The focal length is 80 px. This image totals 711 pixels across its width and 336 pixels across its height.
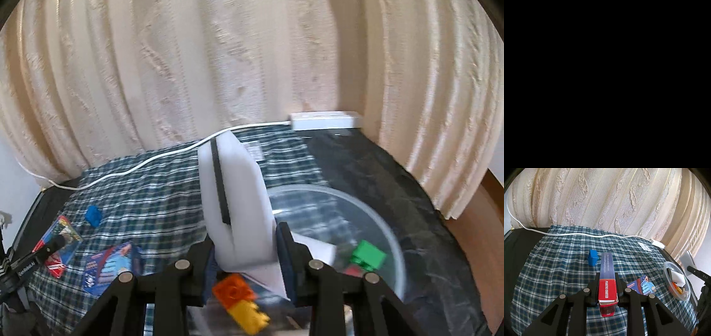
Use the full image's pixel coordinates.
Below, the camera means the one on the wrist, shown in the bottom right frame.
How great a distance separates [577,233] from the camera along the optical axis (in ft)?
1.05

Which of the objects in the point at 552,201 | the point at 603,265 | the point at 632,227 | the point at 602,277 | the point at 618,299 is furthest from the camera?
the point at 632,227

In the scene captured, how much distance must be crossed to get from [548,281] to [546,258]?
0.254 ft

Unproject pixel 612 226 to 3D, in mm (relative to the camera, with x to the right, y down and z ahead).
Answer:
(36, -148, 411)

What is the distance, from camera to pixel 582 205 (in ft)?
0.95

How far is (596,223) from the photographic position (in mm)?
371

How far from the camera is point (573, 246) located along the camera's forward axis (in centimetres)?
25.5

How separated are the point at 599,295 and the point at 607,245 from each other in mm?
259

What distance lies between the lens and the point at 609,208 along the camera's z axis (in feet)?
1.03

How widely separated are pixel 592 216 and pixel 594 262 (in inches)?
9.41

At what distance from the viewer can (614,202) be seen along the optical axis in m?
0.32

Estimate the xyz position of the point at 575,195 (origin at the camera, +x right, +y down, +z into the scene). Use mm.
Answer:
(-132, -250, 250)

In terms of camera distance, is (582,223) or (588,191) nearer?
(588,191)

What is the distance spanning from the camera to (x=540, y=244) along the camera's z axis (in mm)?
204

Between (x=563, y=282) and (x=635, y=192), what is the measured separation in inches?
17.83

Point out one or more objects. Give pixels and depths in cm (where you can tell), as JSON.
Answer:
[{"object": "plaid cloth", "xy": [556, 271], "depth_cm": 16.2}, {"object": "blue glove packet", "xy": [643, 286], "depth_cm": 16.9}, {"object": "white cable", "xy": [581, 234]}, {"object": "curtain", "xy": [607, 200], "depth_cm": 28.1}, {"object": "blue brick", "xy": [592, 259], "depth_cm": 20.3}]

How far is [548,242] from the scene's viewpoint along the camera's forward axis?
0.23m

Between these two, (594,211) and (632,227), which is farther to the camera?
(632,227)
